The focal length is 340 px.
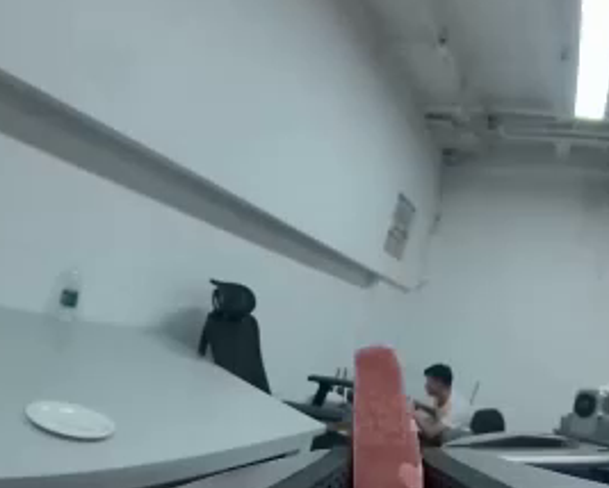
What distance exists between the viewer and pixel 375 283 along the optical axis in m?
3.048

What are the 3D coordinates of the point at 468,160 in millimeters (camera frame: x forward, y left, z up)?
(3519, -1784, 967)

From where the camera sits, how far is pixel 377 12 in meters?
2.177

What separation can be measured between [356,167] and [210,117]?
3.842 ft

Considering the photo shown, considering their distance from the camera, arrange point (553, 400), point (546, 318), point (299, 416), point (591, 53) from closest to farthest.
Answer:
point (299, 416)
point (591, 53)
point (553, 400)
point (546, 318)

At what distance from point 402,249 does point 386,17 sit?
1.922 metres

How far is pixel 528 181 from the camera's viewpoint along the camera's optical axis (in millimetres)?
3048

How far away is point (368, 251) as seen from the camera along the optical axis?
104.27 inches

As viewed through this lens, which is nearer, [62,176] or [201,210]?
[62,176]

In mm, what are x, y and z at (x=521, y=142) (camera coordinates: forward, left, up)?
(3206, -2272, 1161)

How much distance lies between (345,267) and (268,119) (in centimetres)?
135.6

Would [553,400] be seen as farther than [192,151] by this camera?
Yes

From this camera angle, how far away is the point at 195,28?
1375mm

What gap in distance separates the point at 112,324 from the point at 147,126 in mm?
819

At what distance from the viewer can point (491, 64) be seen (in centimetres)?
228.3

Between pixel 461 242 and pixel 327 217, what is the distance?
180.3cm

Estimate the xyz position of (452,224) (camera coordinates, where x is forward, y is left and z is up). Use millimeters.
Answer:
(3404, -1544, 228)

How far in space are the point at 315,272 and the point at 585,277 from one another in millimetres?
2423

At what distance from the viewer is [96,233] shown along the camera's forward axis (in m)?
1.360

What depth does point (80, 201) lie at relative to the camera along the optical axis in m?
1.301

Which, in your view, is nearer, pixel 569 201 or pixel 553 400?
pixel 553 400

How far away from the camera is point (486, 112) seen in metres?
2.572

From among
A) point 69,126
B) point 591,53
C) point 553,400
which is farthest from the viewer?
point 553,400
